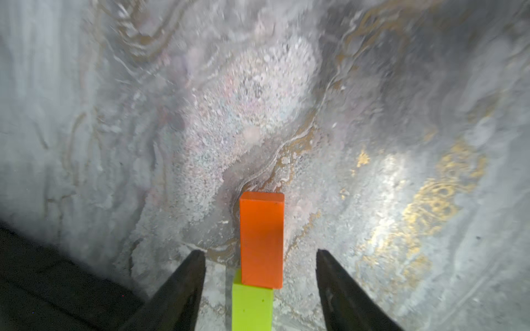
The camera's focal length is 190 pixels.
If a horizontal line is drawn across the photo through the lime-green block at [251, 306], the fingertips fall above it.
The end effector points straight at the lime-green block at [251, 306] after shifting 7 mm left and 65 mm down.
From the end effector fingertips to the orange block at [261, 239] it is 29 mm.
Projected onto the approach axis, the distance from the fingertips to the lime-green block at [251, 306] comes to 12 mm.
